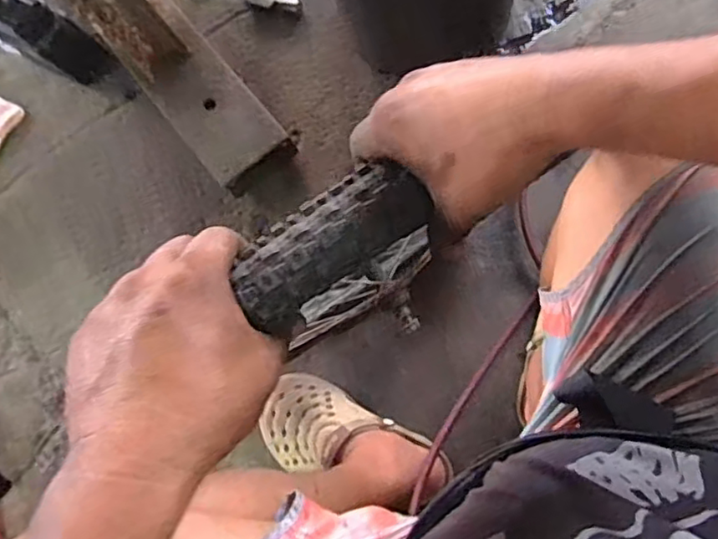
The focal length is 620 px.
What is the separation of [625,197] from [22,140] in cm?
102.7

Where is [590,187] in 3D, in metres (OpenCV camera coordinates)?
(0.217, -0.076, 0.545)

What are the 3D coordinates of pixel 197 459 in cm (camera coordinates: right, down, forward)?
(-7.0, 8.6, 31.7)

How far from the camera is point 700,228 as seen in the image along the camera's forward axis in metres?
0.454

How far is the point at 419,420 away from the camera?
38.52 inches

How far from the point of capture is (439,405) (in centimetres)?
97.5

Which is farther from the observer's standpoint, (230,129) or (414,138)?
(230,129)

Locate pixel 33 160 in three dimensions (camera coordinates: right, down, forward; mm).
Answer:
(-520, -186, 1149)

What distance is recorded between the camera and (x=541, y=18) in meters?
1.025

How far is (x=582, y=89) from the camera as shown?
273mm

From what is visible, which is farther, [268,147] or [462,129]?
[268,147]

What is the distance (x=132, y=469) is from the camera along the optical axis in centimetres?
30.7

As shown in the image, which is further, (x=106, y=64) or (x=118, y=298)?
(x=106, y=64)

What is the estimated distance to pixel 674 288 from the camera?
468 millimetres

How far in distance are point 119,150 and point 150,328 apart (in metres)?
0.857

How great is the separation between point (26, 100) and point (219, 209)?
40.0cm

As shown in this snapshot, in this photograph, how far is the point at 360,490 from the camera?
72.7cm

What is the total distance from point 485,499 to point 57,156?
97.6cm

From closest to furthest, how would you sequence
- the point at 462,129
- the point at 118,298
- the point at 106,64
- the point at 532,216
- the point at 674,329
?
1. the point at 462,129
2. the point at 118,298
3. the point at 674,329
4. the point at 532,216
5. the point at 106,64

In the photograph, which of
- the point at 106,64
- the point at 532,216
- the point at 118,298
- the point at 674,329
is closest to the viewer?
the point at 118,298

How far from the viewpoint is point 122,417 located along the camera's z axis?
31.9 cm

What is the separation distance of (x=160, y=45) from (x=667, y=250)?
2.664 feet

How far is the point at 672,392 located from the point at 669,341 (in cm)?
4.3
